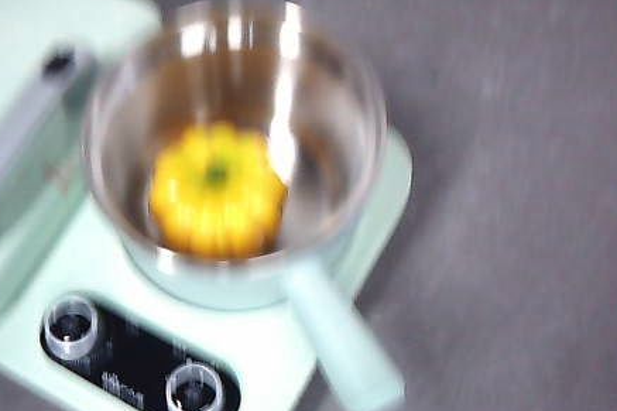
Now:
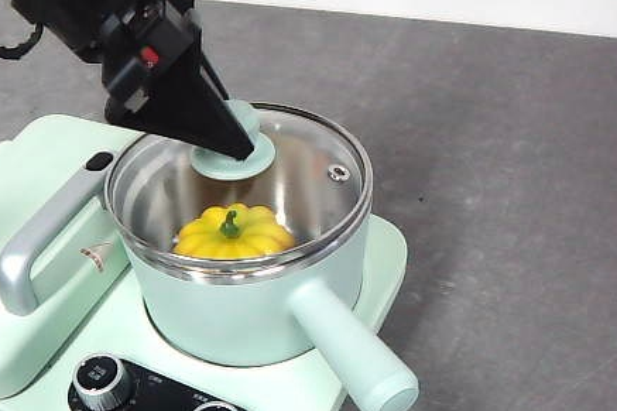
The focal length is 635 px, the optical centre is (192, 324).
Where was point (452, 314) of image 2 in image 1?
[446, 233]
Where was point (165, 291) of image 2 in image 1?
[145, 255]
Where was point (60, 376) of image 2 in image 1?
[28, 313]
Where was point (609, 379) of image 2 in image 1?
[588, 321]
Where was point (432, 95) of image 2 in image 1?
out of view
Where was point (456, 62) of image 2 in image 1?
out of view
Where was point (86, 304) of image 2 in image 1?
[53, 225]
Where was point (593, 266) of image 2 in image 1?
[603, 184]
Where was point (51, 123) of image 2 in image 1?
out of view
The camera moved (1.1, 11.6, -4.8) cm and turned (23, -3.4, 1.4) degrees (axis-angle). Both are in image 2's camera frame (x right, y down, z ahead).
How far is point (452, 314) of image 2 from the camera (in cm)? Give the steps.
Same point in image 1: (446, 233)
Lens distortion: small
Without the rotation = (446, 233) rotated by (-23, 3.4, -1.4) degrees = (498, 486)
Shift in y = 486 - 314 = 172 px
Pixels from centre = 486 - 324 = 162 px
Depth = (focal length * move down - pixels from centre * move ahead) / shift = (635 * 11.6 - 162 * (-4.8)) / 172 = (7366 - (-777.6)) / 172 = 8143.6 / 172 = 47.3 cm
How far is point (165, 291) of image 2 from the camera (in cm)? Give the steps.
Same point in image 1: (145, 255)
Lens distortion: small
Without the rotation = (145, 255) rotated by (-23, 3.4, -1.4) degrees = (184, 516)
Shift in y = 516 - 291 = 225 px
Pixels from centre = 516 - 324 = 192 px
Depth = (focal length * move down - pixels from centre * move ahead) / shift = (635 * 11.6 - 192 * (-4.8)) / 225 = (7366 - (-921.6)) / 225 = 8287.6 / 225 = 36.8 cm
